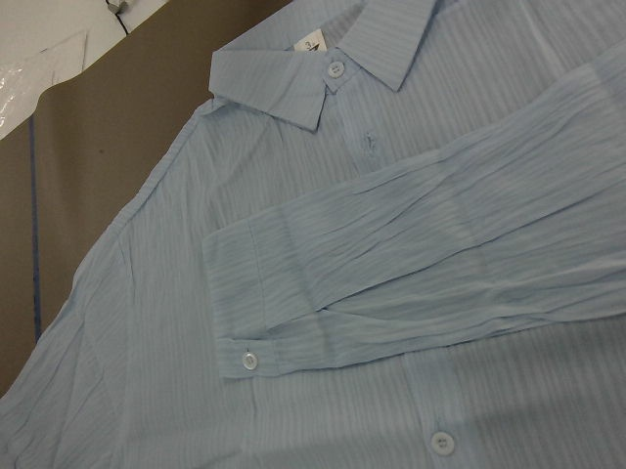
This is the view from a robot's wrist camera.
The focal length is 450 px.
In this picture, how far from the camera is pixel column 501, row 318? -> Its depth is about 24.6 centimeters.
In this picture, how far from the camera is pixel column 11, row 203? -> Its depth is about 54.2 centimeters.
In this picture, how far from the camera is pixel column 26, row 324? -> Its depth is about 47.7 centimeters.
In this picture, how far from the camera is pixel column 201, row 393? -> Its depth is about 34.0 centimeters.
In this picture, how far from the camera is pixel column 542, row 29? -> Its depth is about 26.7 centimeters.
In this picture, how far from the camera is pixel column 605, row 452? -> Its depth is about 21.2 centimeters.
